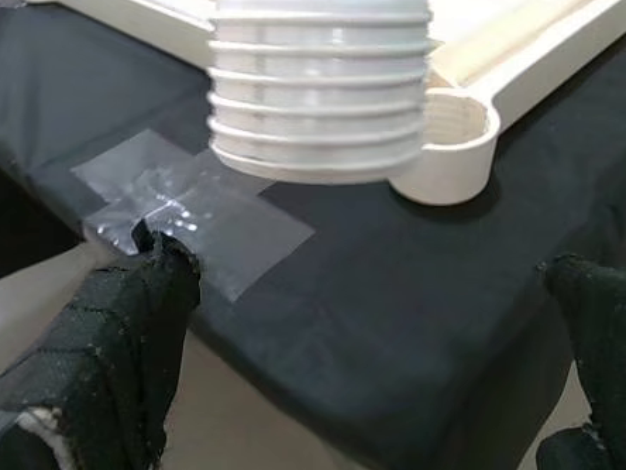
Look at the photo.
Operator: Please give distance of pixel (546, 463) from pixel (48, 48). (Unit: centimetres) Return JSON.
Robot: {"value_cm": 48}
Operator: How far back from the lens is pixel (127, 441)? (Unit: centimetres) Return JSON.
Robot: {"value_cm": 8}
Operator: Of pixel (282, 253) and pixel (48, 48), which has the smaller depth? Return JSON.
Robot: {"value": "pixel (282, 253)"}
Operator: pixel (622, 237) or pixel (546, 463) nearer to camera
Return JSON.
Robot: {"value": "pixel (546, 463)"}
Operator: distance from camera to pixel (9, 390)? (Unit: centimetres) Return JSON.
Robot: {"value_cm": 7}
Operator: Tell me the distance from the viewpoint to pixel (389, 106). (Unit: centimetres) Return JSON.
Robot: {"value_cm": 12}
